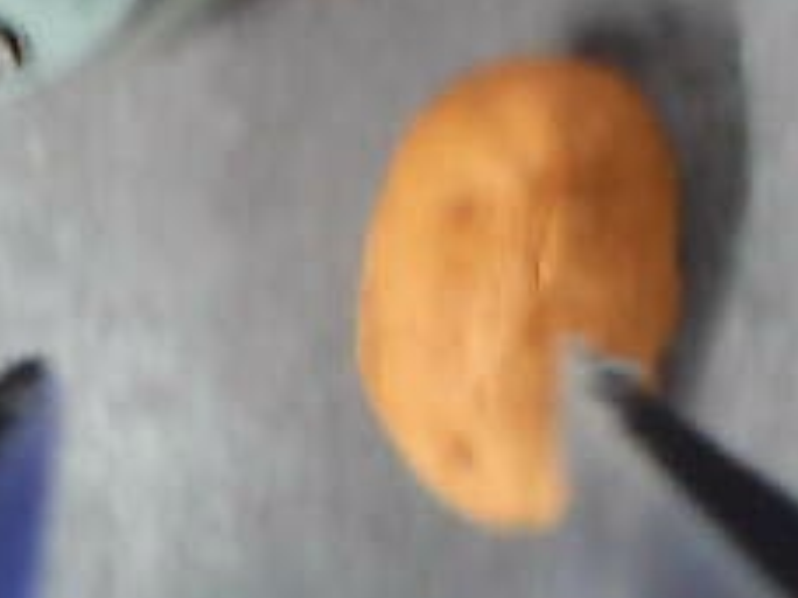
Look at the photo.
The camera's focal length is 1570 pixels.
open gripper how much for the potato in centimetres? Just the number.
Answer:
6.4
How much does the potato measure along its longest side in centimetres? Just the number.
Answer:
9.3
